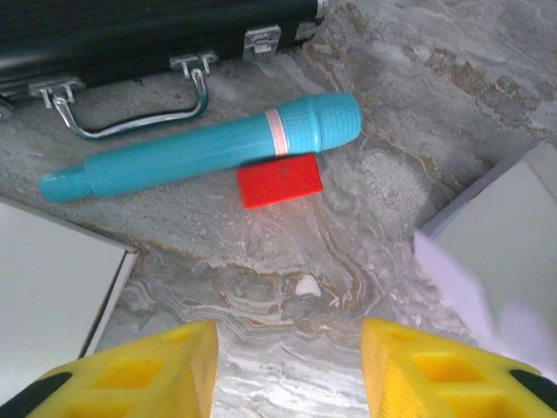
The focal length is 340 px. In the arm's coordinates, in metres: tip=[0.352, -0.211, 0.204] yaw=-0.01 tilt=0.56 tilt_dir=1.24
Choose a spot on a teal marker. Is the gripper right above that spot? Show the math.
Teal marker: pixel (210, 148)
Where the gripper would land: (242, 271)
Gap right in the picture ~ -0.026 m
Gap up in the picture ~ 0.091 m
Picture right, in the arm's axes = (cos(yaw), sin(yaw)) = (cos(-0.01), sin(-0.01)) = (1.000, -0.010)
Picture up, in the arm's axes = (-sin(yaw), cos(yaw)) = (0.010, 1.000)
Move = gap right * picture right + gap up * picture up = -0.026 * (1.000, -0.010) + 0.091 * (0.010, 1.000) = (-0.025, 0.091) m
Goal = tip + move = (0.352, -0.211) + (-0.025, 0.091) = (0.327, -0.120) m
Distance to move = sqrt((-0.025)**2 + 0.091**2) = 0.094 m
Lined up (within 0.02 m)? 0.094 >= 0.02, so no
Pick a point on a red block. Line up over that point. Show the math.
Red block: pixel (278, 180)
Where the gripper would land: (242, 271)
Gap right in the picture ~ 0.024 m
Gap up in the picture ~ 0.069 m
Picture right, in the arm's axes = (cos(yaw), sin(yaw)) = (cos(-0.01), sin(-0.01)) = (1.000, -0.010)
Picture up, in the arm's axes = (-sin(yaw), cos(yaw)) = (0.010, 1.000)
Move = gap right * picture right + gap up * picture up = 0.024 * (1.000, -0.010) + 0.069 * (0.010, 1.000) = (0.025, 0.069) m
Goal = tip + move = (0.352, -0.211) + (0.025, 0.069) = (0.377, -0.142) m
Distance to move = sqrt(0.025**2 + 0.069**2) = 0.073 m
Lined up to begin with (within 0.02 m)? 0.073 >= 0.02, so no
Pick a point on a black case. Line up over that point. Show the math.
Black case: pixel (131, 36)
Where the gripper would land: (242, 271)
Gap right in the picture ~ -0.074 m
Gap up in the picture ~ 0.152 m
Picture right, in the arm's axes = (cos(yaw), sin(yaw)) = (cos(-0.01), sin(-0.01)) = (1.000, -0.010)
Picture up, in the arm's axes = (-sin(yaw), cos(yaw)) = (0.010, 1.000)
Move = gap right * picture right + gap up * picture up = -0.074 * (1.000, -0.010) + 0.152 * (0.010, 1.000) = (-0.072, 0.153) m
Goal = tip + move = (0.352, -0.211) + (-0.072, 0.153) = (0.280, -0.058) m
Distance to move = sqrt((-0.072)**2 + 0.153**2) = 0.169 m
Lined up to begin with (within 0.02 m)? 0.169 >= 0.02, so no
